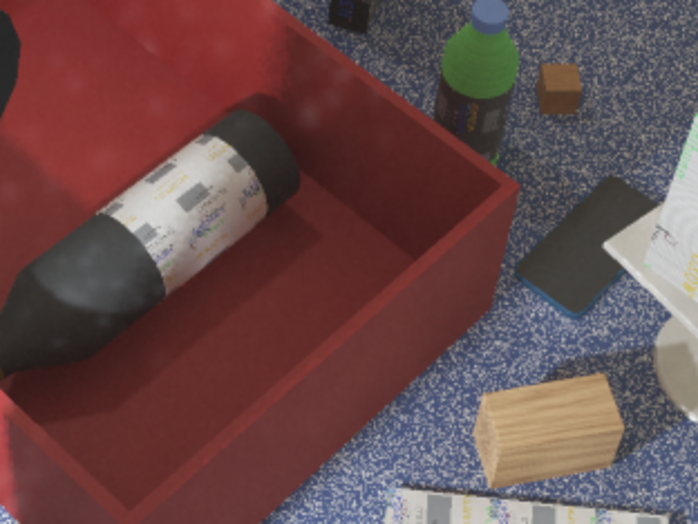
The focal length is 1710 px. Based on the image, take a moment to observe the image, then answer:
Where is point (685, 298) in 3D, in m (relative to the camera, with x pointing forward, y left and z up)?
(1.256, -0.247, -0.027)

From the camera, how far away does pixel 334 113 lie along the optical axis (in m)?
1.401

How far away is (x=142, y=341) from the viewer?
1.387m

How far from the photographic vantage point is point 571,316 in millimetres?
1427

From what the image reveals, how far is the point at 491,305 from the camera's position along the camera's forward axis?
56.14 inches

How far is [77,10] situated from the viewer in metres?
1.587

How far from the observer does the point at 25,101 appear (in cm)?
152.0

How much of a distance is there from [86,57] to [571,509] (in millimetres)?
605

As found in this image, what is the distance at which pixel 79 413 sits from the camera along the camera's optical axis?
134.6cm

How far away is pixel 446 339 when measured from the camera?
4.549 ft

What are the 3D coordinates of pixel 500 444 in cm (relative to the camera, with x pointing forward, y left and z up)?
(128.5, -11.3, -13.6)

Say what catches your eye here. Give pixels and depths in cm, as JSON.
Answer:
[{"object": "block", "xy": [546, 431], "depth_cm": 129.4}, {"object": "phone", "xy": [578, 251], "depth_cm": 146.1}]
